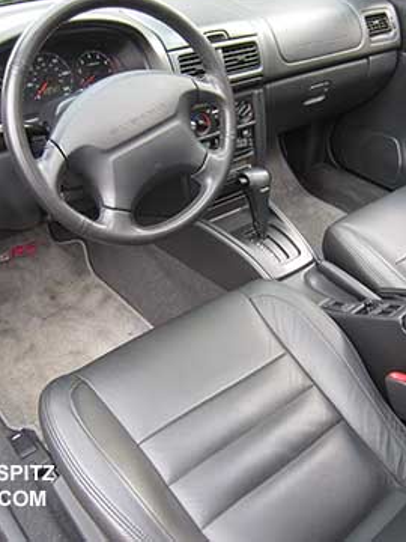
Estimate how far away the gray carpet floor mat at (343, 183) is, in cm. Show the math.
Edges: (308, 167), (376, 199)
Real size ≈ 31.2 cm
Size in the image = √((376 − 308)² + (199 − 167)²) = 75 px
Focal length ≈ 600 px
Depth = focal length × real size / size in the image = 600 × 31.2 / 75 = 249.6 cm
